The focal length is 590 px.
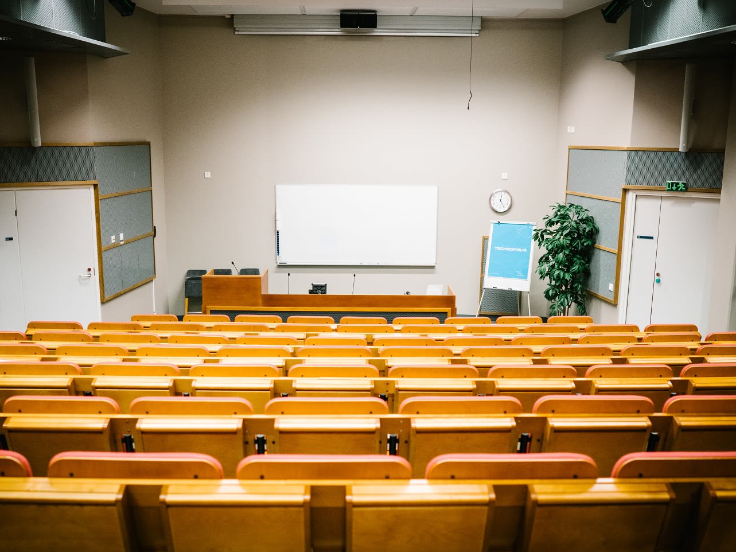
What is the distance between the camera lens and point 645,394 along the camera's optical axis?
3.83m

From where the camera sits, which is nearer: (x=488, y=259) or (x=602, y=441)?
(x=602, y=441)

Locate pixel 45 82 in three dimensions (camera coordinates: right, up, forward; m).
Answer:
(-4.41, 2.65, 7.85)

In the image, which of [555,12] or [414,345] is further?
[555,12]

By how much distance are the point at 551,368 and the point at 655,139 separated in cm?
560

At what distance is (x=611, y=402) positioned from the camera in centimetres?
337

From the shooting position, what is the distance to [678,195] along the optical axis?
8230 millimetres

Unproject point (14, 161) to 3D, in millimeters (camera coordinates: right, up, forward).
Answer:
(-4780, 1547, 7758)

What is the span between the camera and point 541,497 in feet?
7.25

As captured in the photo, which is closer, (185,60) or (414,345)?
(414,345)

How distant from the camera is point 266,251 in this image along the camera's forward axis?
420 inches

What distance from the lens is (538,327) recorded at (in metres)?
6.61

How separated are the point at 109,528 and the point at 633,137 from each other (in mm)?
8297

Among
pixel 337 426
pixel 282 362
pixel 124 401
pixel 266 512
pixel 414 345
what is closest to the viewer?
pixel 266 512

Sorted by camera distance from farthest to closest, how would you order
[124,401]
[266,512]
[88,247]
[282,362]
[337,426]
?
[88,247]
[282,362]
[124,401]
[337,426]
[266,512]

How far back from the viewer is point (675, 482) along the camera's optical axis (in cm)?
234

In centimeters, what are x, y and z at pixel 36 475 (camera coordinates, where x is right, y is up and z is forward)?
(-176, -106, 307)

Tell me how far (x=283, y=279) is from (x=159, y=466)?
8.50 m

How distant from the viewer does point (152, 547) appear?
7.87 ft

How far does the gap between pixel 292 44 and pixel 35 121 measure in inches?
173

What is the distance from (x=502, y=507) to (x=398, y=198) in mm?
8512

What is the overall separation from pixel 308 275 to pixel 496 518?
8553 mm

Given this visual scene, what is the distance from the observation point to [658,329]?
6.69 metres
